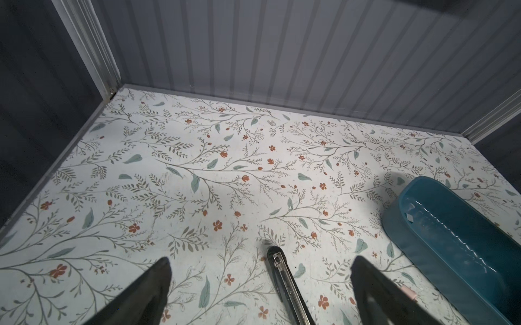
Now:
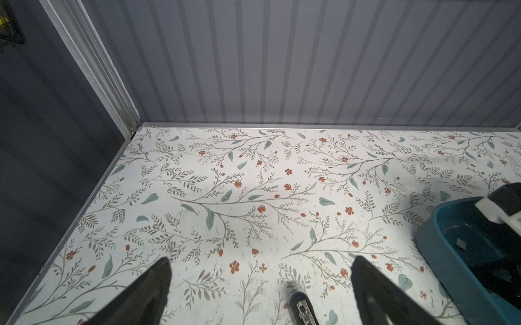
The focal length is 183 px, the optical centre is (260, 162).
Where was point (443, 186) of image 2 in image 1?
[401, 173]
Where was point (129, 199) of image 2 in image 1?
[110, 157]
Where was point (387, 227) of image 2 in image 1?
[353, 202]
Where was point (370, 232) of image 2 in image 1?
[338, 205]
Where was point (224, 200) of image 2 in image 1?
[209, 167]
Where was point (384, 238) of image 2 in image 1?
[349, 210]
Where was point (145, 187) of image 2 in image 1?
[128, 147]
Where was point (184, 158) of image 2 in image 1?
[170, 124]
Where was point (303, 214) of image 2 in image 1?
[282, 186]
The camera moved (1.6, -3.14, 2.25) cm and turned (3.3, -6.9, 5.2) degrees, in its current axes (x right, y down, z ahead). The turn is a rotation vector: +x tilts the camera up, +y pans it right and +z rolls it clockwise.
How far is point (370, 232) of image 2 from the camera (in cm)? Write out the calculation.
Same point in image 1: (338, 205)
Lens distortion: small
With the camera's turn undone = (338, 205) rotated by (-3.3, 6.9, -5.2) degrees = (371, 211)
Shift in y = 211 - 232 = -21 px
Pixels from centre = 211 - 162 = 49 px
Depth = (focal length * move down - pixels from centre * move ahead) / shift = (183 * (-3.14) - 49 * 2.25) / (-21) = (-574.62 - 110.25) / (-21) = -684.87 / (-21) = 32.6 cm
